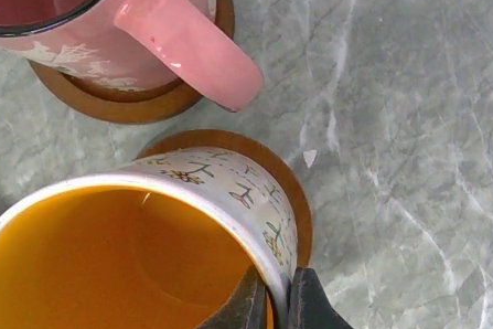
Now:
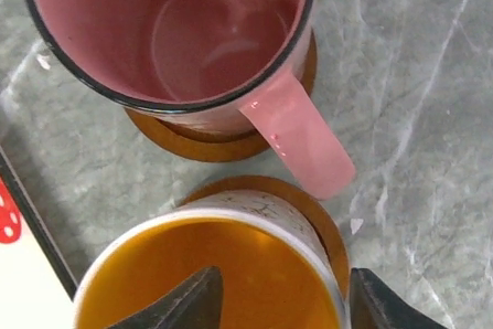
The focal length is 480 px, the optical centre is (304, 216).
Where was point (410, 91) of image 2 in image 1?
[336, 5]
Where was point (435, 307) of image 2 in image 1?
[410, 226]
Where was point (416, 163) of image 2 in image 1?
[358, 80]
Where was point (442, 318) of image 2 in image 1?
[421, 236]
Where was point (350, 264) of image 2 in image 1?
[310, 200]
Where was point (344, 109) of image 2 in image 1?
[272, 40]
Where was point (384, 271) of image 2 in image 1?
[349, 199]
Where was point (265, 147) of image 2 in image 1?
[194, 93]
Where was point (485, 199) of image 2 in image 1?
[439, 102]
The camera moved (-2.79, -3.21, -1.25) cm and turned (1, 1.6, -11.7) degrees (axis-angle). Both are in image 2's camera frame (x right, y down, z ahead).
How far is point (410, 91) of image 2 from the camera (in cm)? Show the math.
Same point in image 1: (336, 5)
Lens distortion: small
Corrected for the turn = (336, 5) rotated by (-1, -1.6, 11.7) degrees = (363, 25)
Shift in y = 25 - 91 = -66 px
Pixels from centre = 25 - 216 = -191 px
Depth = (focal length * move down - pixels from centre * move ahead) / shift = (480 * (-3.21) - (-191) * (-1.25)) / (-66) = (-1540.8 - 238.75) / (-66) = -1779.55 / (-66) = 27.0 cm
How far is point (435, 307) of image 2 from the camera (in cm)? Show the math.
Same point in image 1: (410, 226)
Lens distortion: small
Corrected for the turn = (410, 226) rotated by (-1, -1.6, 11.7) degrees = (391, 254)
Shift in y = 254 - 307 = -53 px
Pixels from centre = 254 - 216 = 38 px
Depth = (focal length * move down - pixels from centre * move ahead) / shift = (480 * (-3.21) - 38 * (-1.25)) / (-53) = (-1540.8 - (-47.5)) / (-53) = -1493.3 / (-53) = 28.2 cm
